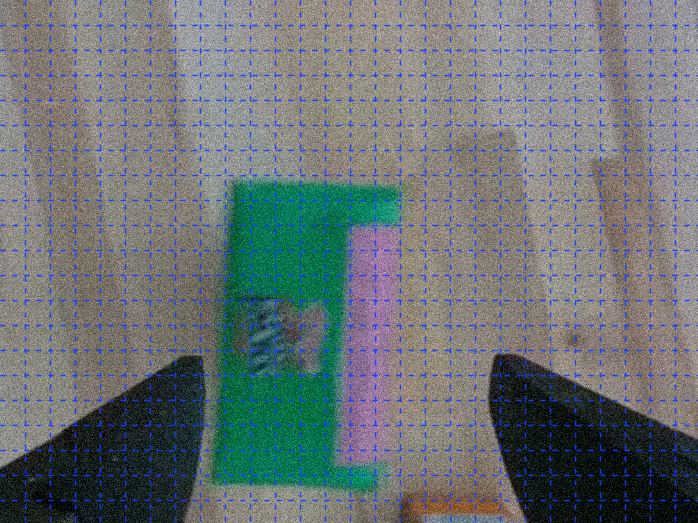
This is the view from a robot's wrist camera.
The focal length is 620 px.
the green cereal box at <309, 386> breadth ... 3.9 centimeters
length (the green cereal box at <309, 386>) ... 7.0 centimeters
